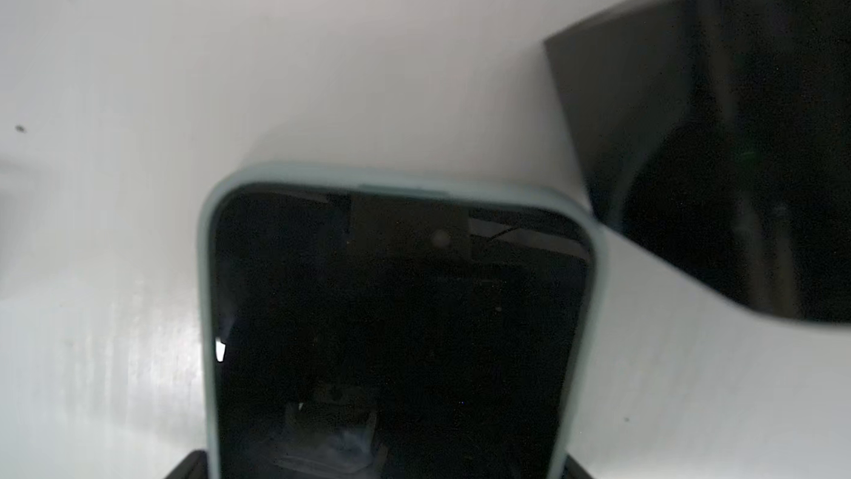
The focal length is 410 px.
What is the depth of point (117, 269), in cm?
8.8
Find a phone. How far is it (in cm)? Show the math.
Position in the image: (399, 298)
Opposite edges: (205, 386), (575, 386)
Apparent size = 575 - 205 = 370 px
Physical size: about 7.4 cm
Depth = focal length * physical size / apparent size = 410 * 7.4 / 370 = 8.2 cm
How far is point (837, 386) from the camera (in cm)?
9.0
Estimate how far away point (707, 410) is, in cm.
9.3
